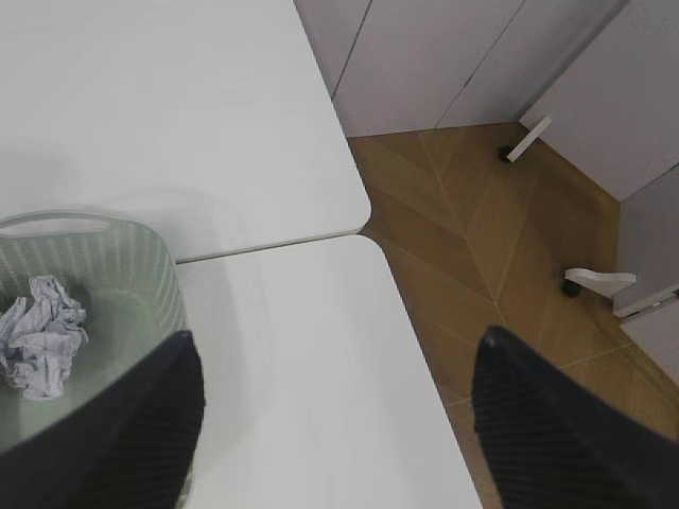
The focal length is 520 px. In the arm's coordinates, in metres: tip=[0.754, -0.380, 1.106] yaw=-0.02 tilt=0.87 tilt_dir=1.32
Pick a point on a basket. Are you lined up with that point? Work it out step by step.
Basket: at (64, 224)
Spot straight below the gripper: (220, 429)
Offset right in the image: about -0.122 m
Offset up in the image: about 0.131 m
Image right, in the arm's axes = (cos(yaw), sin(yaw)) = (cos(-0.02), sin(-0.02)) = (1.000, -0.020)
Image up, in the arm's axes = (-sin(yaw), cos(yaw)) = (0.020, 1.000)
Move = offset right * image right + offset up * image up = -0.122 * (1.000, -0.020) + 0.131 * (0.020, 1.000) = (-0.119, 0.133) m
New position = tip + move = (0.754, -0.380) + (-0.119, 0.133) = (0.635, -0.247) m
Length of the move = sqrt((-0.119)^2 + 0.133^2) = 0.178 m
Lined up (within 0.02 m)? 0.178 >= 0.02, so no
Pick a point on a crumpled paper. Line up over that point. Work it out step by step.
Crumpled paper: at (41, 334)
Spot straight below the gripper: (220, 429)
Offset right in the image: about -0.127 m
Offset up in the image: about 0.058 m
Image right, in the arm's axes = (cos(yaw), sin(yaw)) = (cos(-0.02), sin(-0.02)) = (1.000, -0.020)
Image up, in the arm's axes = (-sin(yaw), cos(yaw)) = (0.020, 1.000)
Move = offset right * image right + offset up * image up = -0.127 * (1.000, -0.020) + 0.058 * (0.020, 1.000) = (-0.126, 0.061) m
New position = tip + move = (0.754, -0.380) + (-0.126, 0.061) = (0.628, -0.319) m
Length of the move = sqrt((-0.126)^2 + 0.061^2) = 0.140 m
Lined up before moving (within 0.02 m)? 0.140 >= 0.02, so no
